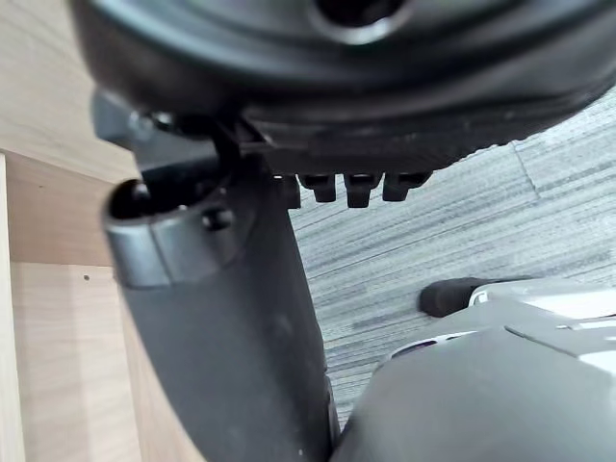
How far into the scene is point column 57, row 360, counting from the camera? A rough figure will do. around 589 mm
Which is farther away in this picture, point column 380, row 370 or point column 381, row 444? point column 380, row 370
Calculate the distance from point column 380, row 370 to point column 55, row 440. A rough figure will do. around 746 mm
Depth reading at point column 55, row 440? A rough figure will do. around 539 mm
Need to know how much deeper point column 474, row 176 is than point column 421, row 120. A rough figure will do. around 493 mm
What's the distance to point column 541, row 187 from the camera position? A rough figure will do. around 506 mm
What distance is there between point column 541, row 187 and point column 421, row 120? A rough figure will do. around 592 mm
